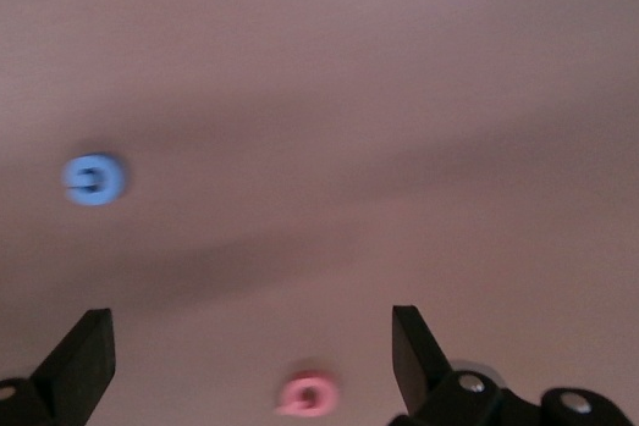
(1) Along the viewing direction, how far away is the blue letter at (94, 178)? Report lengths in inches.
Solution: Depth: 11.0 in.
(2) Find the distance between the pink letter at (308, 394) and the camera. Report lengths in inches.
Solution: It's 12.7 in away.
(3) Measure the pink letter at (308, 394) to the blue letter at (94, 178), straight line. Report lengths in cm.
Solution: It's about 20.3 cm.
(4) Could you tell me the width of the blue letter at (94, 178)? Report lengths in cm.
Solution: About 3.8 cm.
